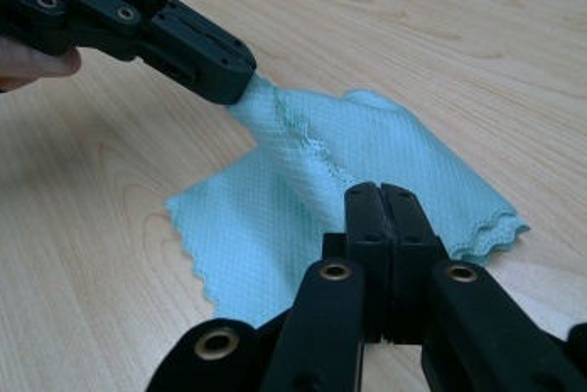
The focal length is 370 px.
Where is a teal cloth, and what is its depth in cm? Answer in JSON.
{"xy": [253, 215], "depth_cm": 18.7}
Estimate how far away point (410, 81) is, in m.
0.231
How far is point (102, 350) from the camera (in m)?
0.159
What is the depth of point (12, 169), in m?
0.232
